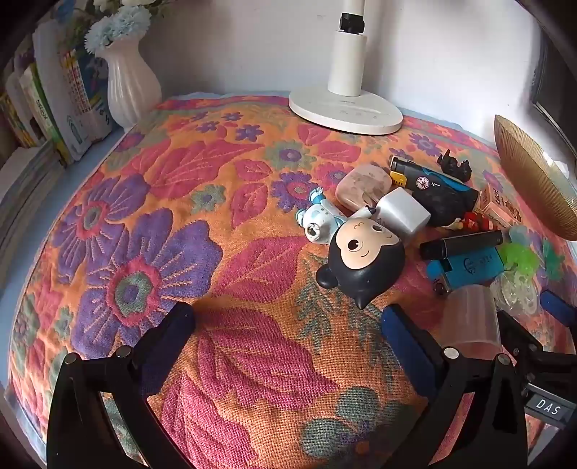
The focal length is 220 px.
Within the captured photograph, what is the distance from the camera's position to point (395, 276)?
0.307 ft

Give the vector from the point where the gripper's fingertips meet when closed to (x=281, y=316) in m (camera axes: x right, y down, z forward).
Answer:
(-0.002, 0.003, -0.023)

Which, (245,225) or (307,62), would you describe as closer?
(245,225)

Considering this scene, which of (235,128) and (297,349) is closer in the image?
(297,349)

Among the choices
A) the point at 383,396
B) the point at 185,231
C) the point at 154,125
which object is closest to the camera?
the point at 383,396

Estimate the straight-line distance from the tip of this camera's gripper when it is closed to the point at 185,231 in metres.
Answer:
0.078

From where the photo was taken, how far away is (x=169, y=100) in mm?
274

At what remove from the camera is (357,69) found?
0.742 ft

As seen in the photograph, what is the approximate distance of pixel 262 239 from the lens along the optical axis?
135mm

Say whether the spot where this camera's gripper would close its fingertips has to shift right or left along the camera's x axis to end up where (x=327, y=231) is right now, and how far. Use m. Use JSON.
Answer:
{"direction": "right", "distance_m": 0.022}

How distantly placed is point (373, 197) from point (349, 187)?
19 mm

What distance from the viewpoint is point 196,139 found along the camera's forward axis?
20.3 centimetres

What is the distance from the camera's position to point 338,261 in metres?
0.100

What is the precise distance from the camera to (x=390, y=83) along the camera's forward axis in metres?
0.292

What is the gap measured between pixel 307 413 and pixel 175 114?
355 millimetres

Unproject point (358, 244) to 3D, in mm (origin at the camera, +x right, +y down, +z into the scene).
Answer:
(33, 1, 97)

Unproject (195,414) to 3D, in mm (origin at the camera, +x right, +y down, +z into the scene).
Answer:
(-43, 82, 75)

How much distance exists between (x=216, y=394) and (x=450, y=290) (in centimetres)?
13.7

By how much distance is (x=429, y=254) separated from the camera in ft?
0.384

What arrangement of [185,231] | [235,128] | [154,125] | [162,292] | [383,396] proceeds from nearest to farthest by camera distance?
[383,396], [162,292], [185,231], [235,128], [154,125]

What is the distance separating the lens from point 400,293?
4.48 inches

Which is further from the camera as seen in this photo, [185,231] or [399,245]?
[185,231]

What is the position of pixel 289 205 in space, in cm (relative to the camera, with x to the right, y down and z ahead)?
(0.3, -2.5, 15.1)

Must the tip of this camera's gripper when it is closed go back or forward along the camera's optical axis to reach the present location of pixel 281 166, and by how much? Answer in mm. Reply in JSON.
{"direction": "forward", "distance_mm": 47}

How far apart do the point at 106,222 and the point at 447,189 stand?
266 mm

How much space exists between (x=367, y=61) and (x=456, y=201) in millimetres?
315

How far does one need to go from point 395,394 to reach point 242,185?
0.552 ft
